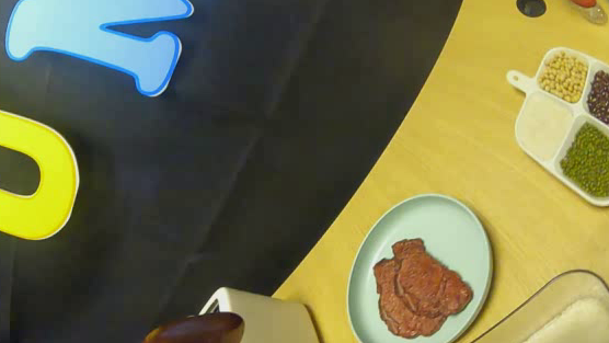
Query: Tell me the distance from the viewpoint to pixel column 116, row 217.
A) 84.8 cm B) 53.0 cm C) 33.1 cm D) 20.7 cm
Result: B)
Query: does pixel column 364, row 227 sit further than 30 cm away from the lens
A) No B) Yes
Result: B)
Query: please estimate depth for pixel column 378, row 197
A) 55.0 cm B) 122.5 cm C) 82.1 cm
Result: A)
Query: If I'm looking through this camera, how far away is pixel column 80, row 169?
A) 48.4 cm B) 13.7 cm C) 31.8 cm D) 20.9 cm
Result: A)
Query: How far back from the lens is pixel column 428, row 283?
A) 35.9 cm B) 87.7 cm C) 56.1 cm D) 137.2 cm
Result: A)
Query: how far away is pixel column 402, row 68 from the camera in this shot
A) 29.6 cm B) 53.8 cm
Result: B)
